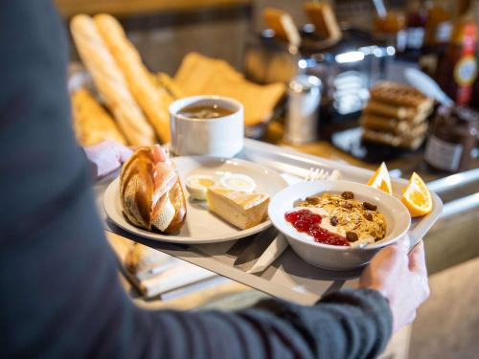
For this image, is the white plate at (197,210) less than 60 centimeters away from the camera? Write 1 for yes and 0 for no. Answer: 0
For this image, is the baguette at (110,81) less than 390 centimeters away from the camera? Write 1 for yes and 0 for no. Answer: 1
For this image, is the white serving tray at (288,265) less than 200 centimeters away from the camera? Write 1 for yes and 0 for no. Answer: 1
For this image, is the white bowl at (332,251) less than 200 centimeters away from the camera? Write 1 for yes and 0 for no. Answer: 1
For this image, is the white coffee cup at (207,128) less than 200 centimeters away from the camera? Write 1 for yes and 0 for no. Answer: 1
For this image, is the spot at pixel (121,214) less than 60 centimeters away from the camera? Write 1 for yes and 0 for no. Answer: 0
